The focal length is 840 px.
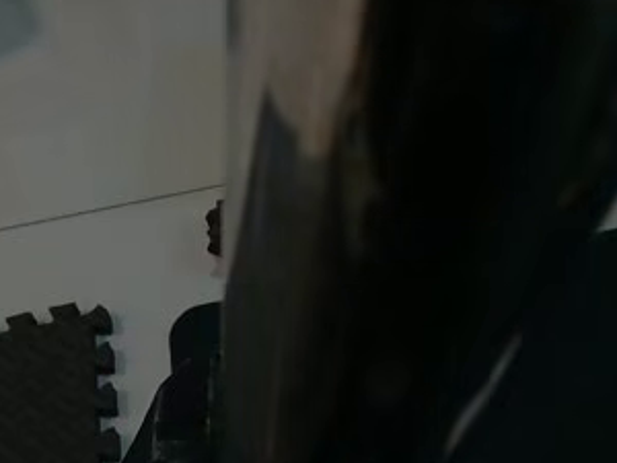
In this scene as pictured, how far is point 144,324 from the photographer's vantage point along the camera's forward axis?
0.923 m

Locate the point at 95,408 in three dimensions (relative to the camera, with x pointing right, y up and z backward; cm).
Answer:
(-22.2, -18.6, -84.4)

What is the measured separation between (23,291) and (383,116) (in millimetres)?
989

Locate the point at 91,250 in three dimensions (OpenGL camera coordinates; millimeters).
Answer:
(-266, -24, -1002)

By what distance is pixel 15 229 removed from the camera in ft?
3.399

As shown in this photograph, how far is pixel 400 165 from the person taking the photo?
0.160ft

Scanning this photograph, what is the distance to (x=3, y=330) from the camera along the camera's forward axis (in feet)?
3.056

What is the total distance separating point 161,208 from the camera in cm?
103.2

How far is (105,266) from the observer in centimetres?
98.3

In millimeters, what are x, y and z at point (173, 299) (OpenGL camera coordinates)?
(-155, -79, -942)

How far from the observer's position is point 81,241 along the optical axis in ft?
3.318

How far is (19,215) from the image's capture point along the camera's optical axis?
3.450 feet

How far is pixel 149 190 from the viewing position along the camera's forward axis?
1.055 meters
